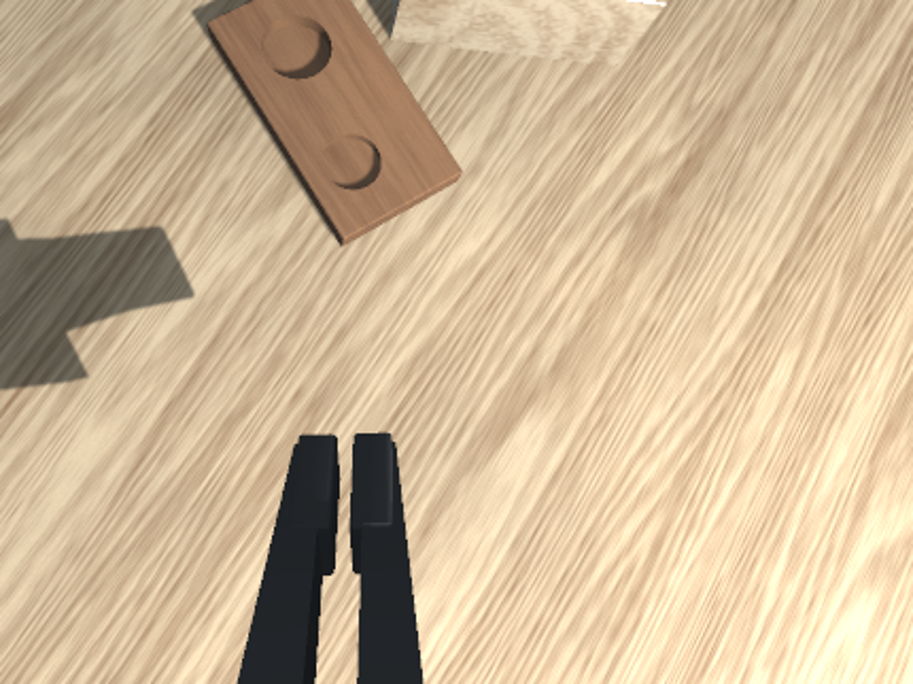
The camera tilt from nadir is 15°.
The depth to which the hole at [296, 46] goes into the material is 0.6 cm.
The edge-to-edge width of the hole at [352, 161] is 1.8 cm.
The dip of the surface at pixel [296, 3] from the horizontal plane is 0°.
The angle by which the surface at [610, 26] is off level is 90°.
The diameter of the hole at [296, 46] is 2.2 cm.
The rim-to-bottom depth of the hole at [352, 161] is 0.3 cm.
